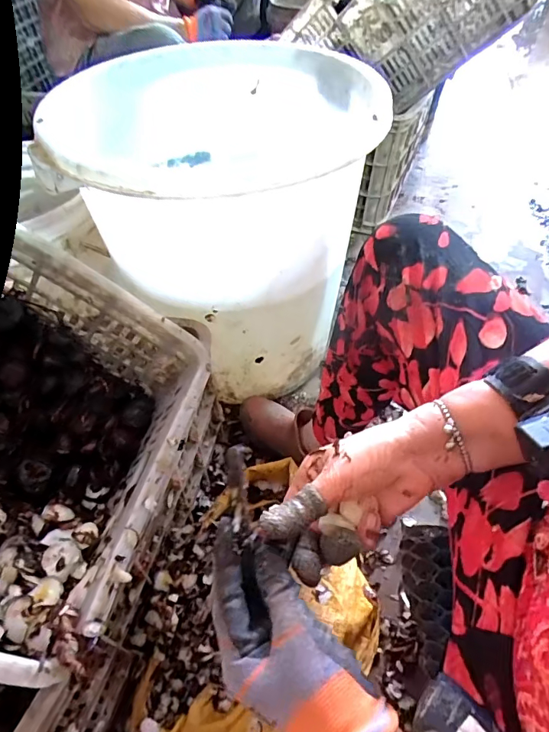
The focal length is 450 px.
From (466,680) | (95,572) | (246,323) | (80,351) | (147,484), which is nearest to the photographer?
(466,680)

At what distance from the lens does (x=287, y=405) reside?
881 millimetres

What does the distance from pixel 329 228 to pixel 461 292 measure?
24.1cm

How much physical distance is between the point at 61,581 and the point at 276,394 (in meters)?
0.505

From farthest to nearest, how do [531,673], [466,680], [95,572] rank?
1. [95,572]
2. [466,680]
3. [531,673]

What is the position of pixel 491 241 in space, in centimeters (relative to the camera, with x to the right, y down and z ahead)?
(60.4, -34.8, 124.3)

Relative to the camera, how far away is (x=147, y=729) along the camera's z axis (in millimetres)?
517

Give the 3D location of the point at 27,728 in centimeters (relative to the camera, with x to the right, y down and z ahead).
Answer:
(-19.2, 28.1, 34.6)

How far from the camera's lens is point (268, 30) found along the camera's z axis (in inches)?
58.33

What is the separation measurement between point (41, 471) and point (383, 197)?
3.371 feet

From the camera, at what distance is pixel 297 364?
0.824 m

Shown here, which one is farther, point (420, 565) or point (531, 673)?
point (420, 565)

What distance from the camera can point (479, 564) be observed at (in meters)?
0.320

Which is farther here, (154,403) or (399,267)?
(154,403)

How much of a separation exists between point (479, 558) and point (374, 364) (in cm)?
26.5

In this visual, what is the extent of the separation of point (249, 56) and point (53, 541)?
78.6 centimetres

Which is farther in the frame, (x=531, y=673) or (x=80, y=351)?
(x=80, y=351)

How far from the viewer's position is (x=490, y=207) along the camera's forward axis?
1336 mm

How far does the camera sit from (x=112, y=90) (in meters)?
0.729

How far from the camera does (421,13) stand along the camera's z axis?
2.983ft

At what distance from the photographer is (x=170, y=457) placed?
18.31 inches

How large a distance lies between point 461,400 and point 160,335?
0.356 metres

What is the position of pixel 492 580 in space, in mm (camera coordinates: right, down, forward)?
(152, 150, 312)
